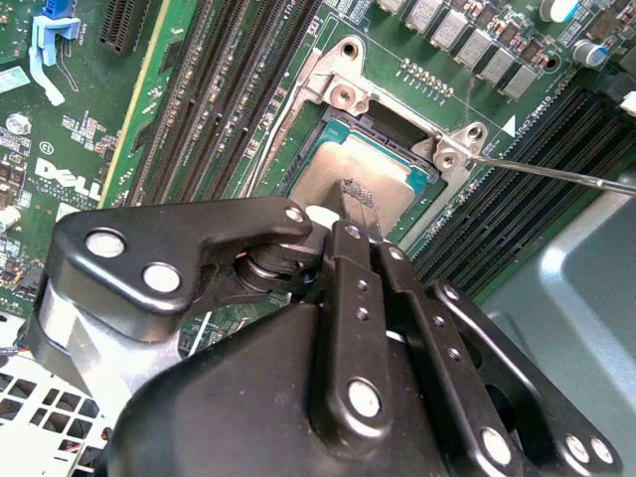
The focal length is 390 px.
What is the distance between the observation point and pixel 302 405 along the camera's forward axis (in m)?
0.063

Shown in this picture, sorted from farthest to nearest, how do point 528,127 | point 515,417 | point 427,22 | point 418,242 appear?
point 418,242
point 528,127
point 427,22
point 515,417

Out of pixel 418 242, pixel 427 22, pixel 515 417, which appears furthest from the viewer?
pixel 418 242

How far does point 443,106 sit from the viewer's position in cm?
14.2

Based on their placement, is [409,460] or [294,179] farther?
[294,179]

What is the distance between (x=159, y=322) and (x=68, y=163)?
12.1 cm

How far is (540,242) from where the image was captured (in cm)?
17.5

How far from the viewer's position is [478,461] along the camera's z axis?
2.42 inches

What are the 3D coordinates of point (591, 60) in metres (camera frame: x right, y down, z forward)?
(0.089, -0.057, 0.126)

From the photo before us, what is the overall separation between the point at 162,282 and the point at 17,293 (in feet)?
0.566

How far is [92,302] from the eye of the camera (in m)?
0.066

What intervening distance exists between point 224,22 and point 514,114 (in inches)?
4.20

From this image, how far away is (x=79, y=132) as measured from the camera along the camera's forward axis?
0.482 feet

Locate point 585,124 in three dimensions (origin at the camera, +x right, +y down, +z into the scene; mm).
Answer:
(98, -41, 141)

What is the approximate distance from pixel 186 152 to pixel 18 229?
0.291 ft

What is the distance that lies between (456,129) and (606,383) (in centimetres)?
10.2

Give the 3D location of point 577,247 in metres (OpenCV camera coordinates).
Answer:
(0.113, 0.005, 0.168)

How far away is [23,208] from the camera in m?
0.165

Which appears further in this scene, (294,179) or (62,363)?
(294,179)

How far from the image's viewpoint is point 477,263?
0.179 m

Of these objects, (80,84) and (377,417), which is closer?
(377,417)

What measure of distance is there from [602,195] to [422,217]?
3.00 inches

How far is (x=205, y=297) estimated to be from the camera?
0.325ft
